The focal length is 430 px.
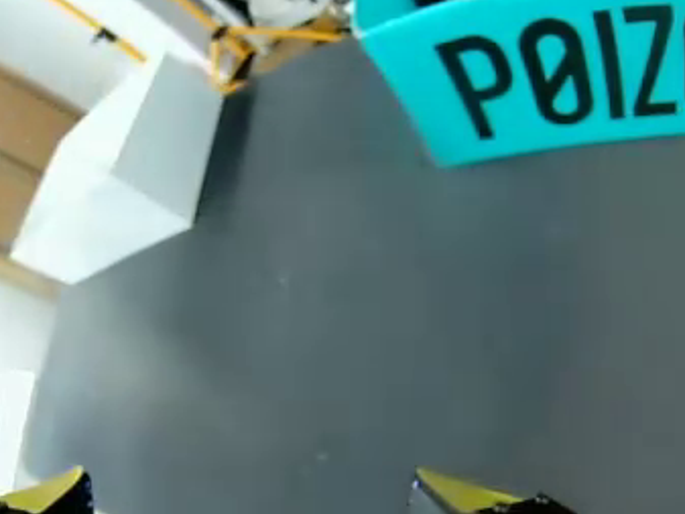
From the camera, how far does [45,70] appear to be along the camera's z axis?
59.71 inches

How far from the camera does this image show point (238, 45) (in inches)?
85.72

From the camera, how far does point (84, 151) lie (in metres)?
0.76

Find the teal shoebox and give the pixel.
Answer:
[616, 51]

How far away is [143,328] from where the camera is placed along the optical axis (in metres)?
0.52

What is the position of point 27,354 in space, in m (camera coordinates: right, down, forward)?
(-1.161, 0.332, 1.259)

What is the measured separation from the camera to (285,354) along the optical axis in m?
0.38

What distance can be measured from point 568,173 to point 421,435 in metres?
0.24

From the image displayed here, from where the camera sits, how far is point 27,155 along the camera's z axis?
1279 millimetres

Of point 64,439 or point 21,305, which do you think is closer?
point 64,439

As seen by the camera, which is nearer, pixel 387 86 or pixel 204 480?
pixel 204 480

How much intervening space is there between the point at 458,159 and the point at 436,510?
0.33 metres

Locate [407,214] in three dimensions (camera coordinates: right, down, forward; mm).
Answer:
(59, -39, 385)

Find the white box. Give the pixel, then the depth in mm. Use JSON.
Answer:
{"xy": [143, 173], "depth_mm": 506}

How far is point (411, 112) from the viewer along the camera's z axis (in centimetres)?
33.6

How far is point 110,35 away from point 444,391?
1653mm

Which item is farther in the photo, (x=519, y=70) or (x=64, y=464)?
(x=64, y=464)

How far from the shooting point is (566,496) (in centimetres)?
21.4

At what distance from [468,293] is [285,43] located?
2.32 metres
